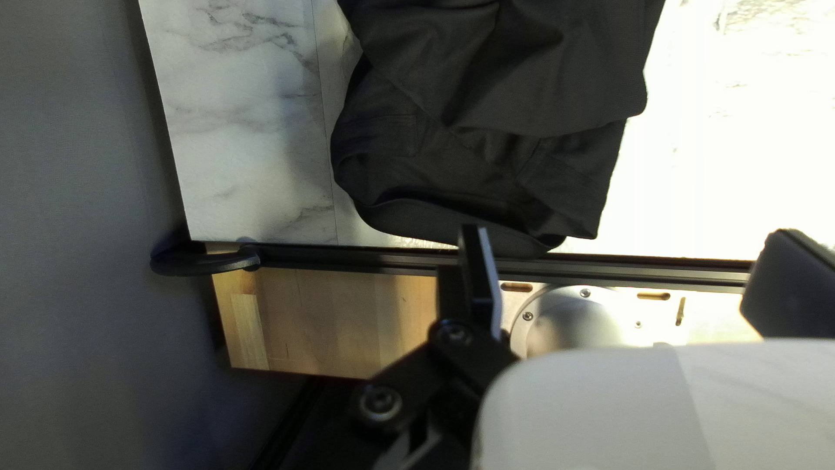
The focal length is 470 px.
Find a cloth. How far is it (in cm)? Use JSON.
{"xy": [497, 92], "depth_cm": 33.0}
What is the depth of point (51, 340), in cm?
36.6
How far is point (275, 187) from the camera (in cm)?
44.1
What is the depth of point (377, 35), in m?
0.335
